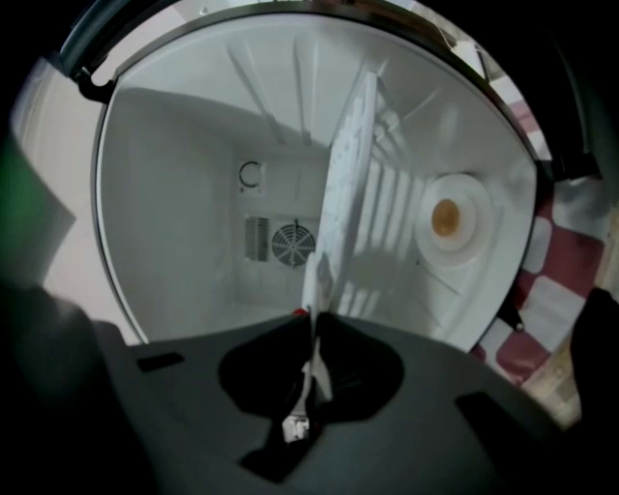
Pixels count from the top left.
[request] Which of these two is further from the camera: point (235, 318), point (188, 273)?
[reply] My answer is point (235, 318).
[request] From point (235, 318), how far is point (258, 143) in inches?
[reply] About 13.5 in.
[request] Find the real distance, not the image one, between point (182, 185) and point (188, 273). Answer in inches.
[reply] approx 4.6 in
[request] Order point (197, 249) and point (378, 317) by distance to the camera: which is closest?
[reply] Point (197, 249) is in front.
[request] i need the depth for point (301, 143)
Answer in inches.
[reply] It's about 7.8 in away.
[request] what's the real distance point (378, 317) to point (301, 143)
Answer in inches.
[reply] They're about 15.8 in apart.
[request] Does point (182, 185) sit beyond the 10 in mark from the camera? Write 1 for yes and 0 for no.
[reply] 0
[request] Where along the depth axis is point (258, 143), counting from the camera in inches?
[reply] 8.0 in from the camera.
